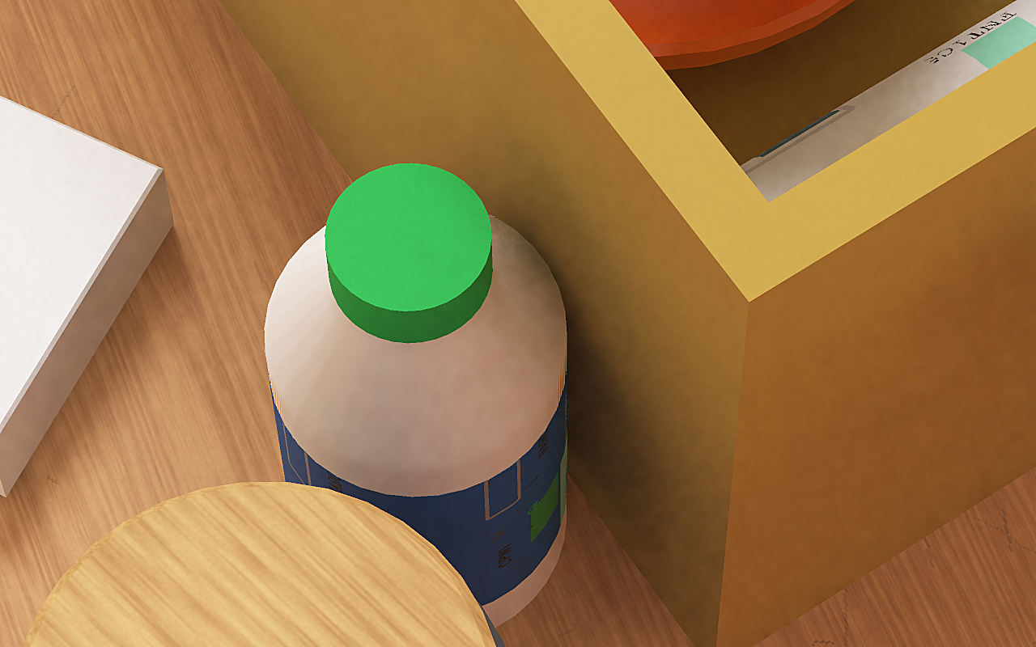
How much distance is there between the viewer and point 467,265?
0.695 m

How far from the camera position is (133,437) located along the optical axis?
0.820 m

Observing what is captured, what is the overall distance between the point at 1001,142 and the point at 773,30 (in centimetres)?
16.4

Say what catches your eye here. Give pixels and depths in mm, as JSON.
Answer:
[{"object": "bottle", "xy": [429, 376], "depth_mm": 709}]

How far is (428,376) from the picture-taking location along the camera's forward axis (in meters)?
0.709

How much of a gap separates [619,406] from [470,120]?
6.3 cm

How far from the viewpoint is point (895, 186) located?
65.2cm

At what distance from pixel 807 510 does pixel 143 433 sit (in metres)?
0.153

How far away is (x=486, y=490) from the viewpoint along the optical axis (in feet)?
2.415

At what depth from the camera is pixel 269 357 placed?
729mm

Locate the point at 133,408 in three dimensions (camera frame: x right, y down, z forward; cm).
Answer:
(-8.1, 1.8, 82.3)

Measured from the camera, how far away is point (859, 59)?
2.806 feet

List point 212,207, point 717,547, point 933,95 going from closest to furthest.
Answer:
1. point 717,547
2. point 933,95
3. point 212,207

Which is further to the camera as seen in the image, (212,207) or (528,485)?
(212,207)

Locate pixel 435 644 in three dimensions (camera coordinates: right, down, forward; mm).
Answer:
(-14, 54, 651)

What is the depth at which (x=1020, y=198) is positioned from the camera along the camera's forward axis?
68.0cm

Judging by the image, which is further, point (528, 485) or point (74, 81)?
point (74, 81)
